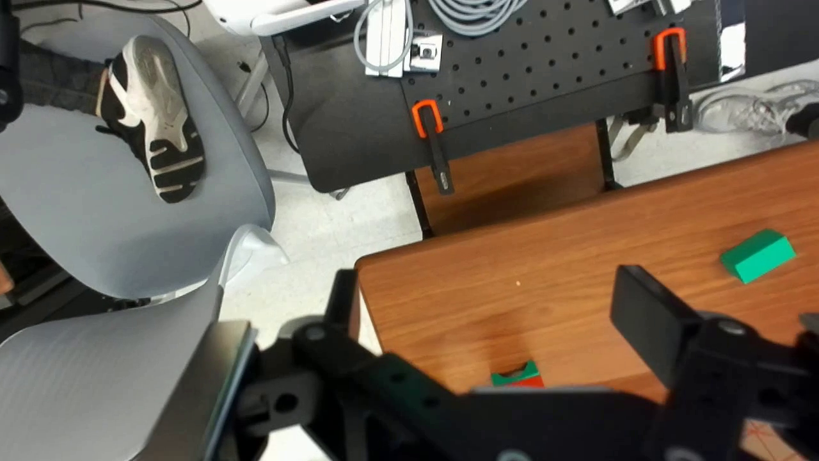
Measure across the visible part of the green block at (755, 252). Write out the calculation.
True span: about 4.4 cm
Opposite edges: (748, 239), (767, 272)
Span in pixels = sqrt((767 - 748)^2 + (272 - 239)^2) = 38 px
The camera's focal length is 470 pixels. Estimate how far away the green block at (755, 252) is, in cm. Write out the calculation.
Distance from the camera = focal length * true span / span in pixels = 470 * 4.4 / 38 = 54.4 cm
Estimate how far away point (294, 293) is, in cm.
151.4
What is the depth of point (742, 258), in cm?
55.6
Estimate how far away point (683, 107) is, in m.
0.525
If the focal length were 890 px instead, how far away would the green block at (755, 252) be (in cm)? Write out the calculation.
Distance from the camera = focal length * true span / span in pixels = 890 * 4.4 / 38 = 103.1 cm
